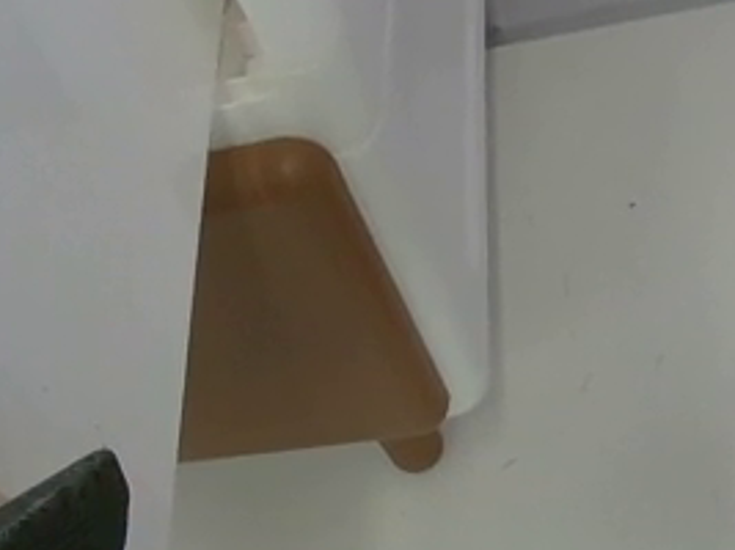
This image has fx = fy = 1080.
Q: Need to know if the point at (403, 488) is further from the camera than the point at (331, 26). (Y/N)
A: Y
Q: Depth reading at the point at (315, 367)?
A: 452 mm
Q: How much greater is the camera distance to the point at (524, 37) than to the point at (249, 78)?
A: 422 mm
Q: What's the depth to the point at (400, 28)?
A: 434 mm
Q: Tell me the distance between the camera and the point at (265, 298).
A: 414 mm
